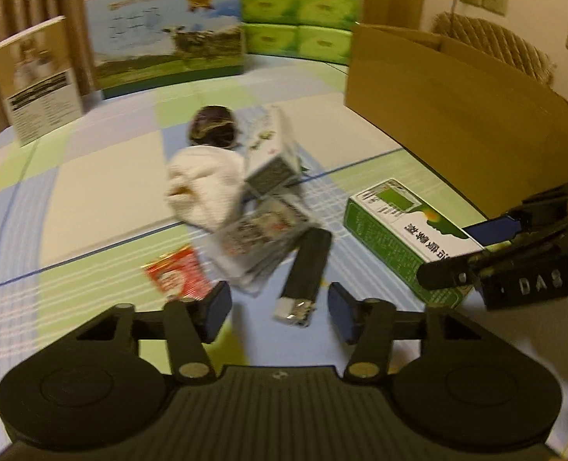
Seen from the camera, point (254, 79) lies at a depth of 458 mm.
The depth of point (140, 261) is 202 mm.
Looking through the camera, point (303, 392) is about 56 mm away.
